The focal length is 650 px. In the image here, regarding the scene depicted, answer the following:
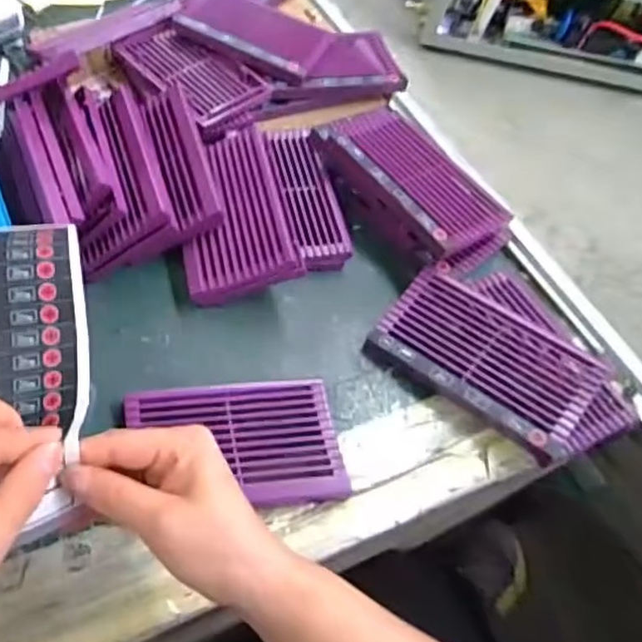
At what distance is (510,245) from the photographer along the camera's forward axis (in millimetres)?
652

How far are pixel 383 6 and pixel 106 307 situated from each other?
0.562 meters

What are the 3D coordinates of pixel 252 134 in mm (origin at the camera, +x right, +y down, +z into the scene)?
(-64, -166, 564)

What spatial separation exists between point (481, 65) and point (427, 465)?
0.516 metres

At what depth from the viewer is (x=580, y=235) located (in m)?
0.709

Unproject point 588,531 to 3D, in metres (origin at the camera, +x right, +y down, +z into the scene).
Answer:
(0.389, 0.320, 1.162)

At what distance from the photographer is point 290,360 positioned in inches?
21.23

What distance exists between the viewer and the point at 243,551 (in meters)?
0.321

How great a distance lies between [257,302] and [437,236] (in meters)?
0.155

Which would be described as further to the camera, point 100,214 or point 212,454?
point 100,214

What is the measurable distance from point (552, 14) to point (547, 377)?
1.631ft

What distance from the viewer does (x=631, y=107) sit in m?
0.808

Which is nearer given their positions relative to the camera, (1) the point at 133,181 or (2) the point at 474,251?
(1) the point at 133,181

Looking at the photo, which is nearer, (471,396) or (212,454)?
(212,454)

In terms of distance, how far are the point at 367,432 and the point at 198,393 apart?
12.9 centimetres

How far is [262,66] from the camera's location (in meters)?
0.634

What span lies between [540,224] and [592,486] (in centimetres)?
56.4

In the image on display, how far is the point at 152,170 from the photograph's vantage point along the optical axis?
501 millimetres

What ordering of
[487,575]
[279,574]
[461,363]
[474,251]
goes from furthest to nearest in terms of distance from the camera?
1. [487,575]
2. [474,251]
3. [461,363]
4. [279,574]

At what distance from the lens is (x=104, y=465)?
0.322 metres

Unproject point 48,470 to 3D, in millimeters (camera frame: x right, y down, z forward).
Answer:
(-134, 73, 301)

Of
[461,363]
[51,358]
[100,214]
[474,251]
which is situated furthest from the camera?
[474,251]

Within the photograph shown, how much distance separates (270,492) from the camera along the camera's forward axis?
1.494 feet
